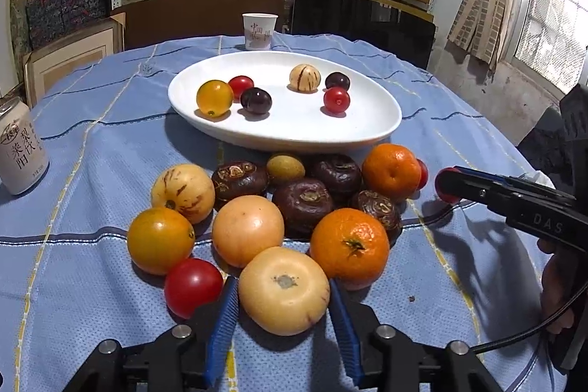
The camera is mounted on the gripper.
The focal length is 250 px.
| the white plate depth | 9.5in |
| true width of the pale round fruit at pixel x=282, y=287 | 1.6in |
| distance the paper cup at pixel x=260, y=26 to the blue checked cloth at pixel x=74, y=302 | 20.9in |
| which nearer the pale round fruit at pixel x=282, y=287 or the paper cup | the pale round fruit |
